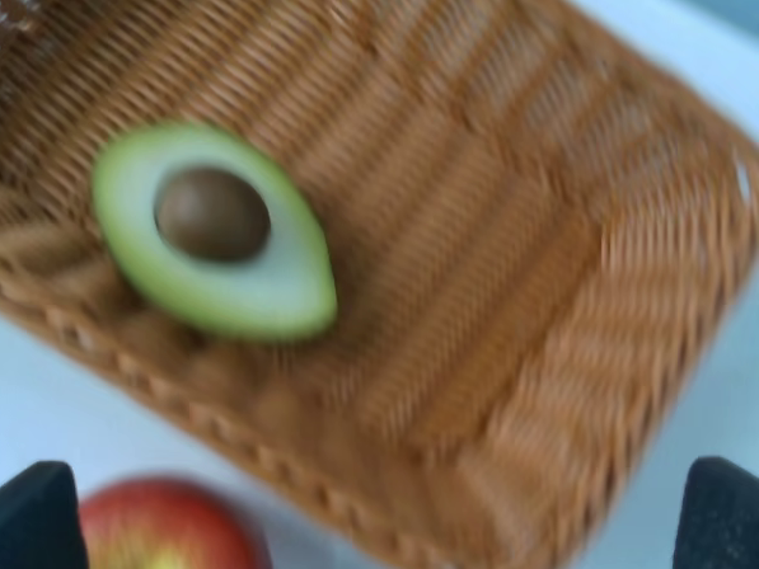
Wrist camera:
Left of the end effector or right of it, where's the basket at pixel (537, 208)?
Right
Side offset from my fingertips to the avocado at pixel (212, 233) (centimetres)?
4.8 centimetres left
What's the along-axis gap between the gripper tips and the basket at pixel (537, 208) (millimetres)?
198 millimetres
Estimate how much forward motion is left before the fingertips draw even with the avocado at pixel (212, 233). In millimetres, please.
135 millimetres
